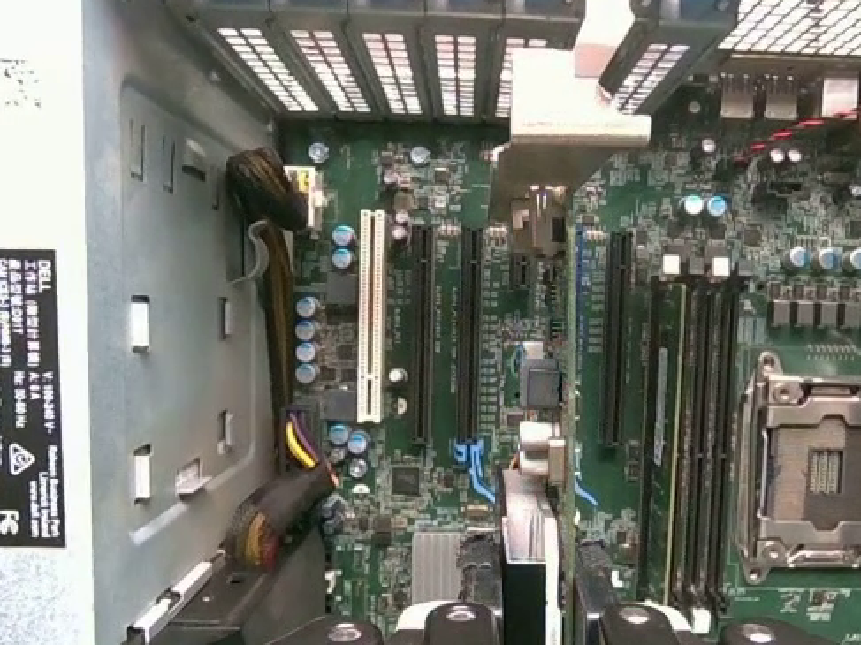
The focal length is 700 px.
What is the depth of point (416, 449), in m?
0.296
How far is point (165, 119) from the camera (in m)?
0.183
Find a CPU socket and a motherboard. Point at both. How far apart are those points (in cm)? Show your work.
CPU socket: at (822, 440), depth ~ 29.9 cm
Motherboard: at (739, 315), depth ~ 29.6 cm
Gap in the image plane ~ 6.6 cm
Depth gap = 29.9 - 29.6 = 0.3 cm
Straight-line distance = sqrt(gap in the image plane**2 + depth gap**2) = sqrt(6.6**2 + 0.3**2) = 6.6 cm
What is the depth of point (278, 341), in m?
0.281
